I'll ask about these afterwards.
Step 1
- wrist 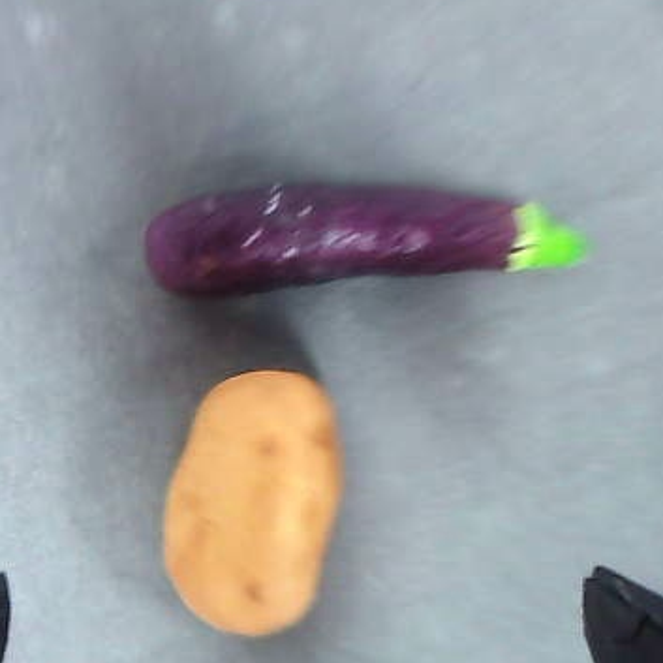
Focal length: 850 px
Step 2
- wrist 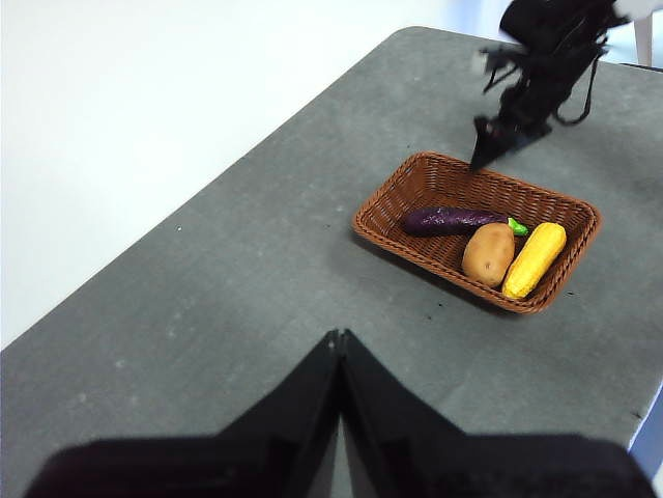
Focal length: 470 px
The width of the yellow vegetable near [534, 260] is 3.8 cm.
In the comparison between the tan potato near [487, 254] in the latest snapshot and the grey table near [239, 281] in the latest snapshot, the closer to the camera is the tan potato.
